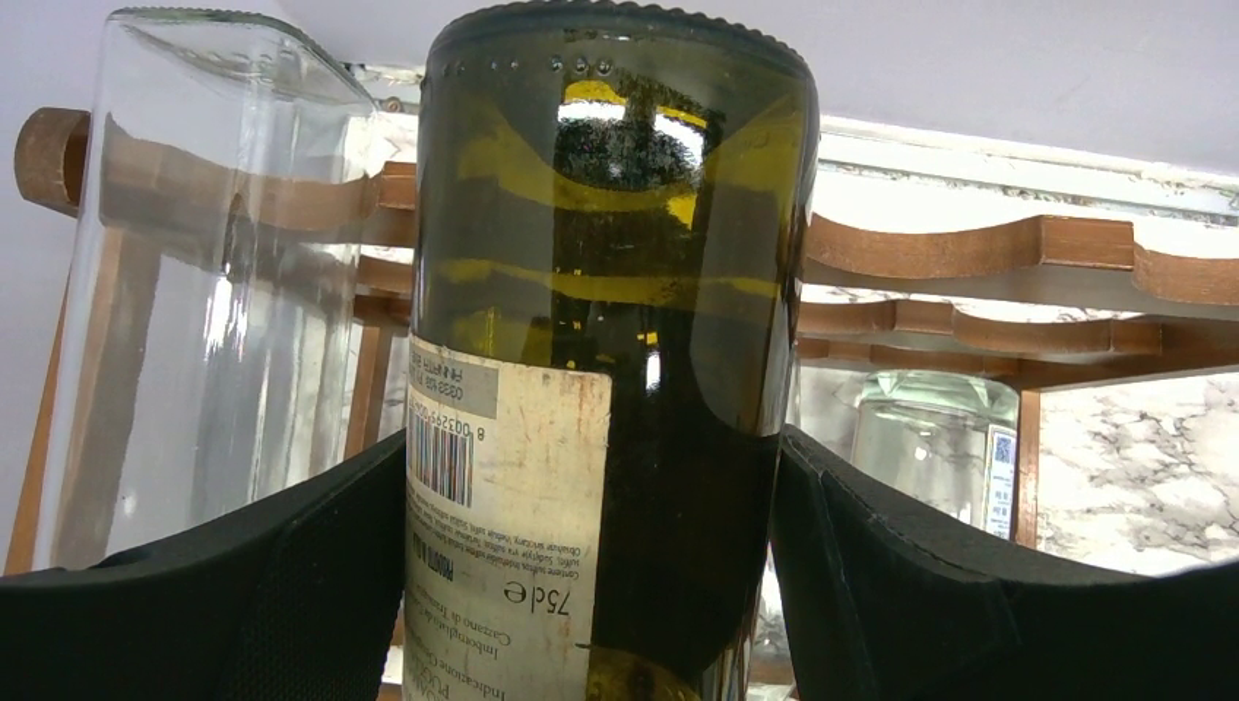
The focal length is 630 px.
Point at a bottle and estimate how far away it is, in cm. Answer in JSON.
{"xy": [617, 145], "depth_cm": 8.7}
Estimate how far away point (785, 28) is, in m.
0.381
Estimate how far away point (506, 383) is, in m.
0.093
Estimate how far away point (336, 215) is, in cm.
19.0
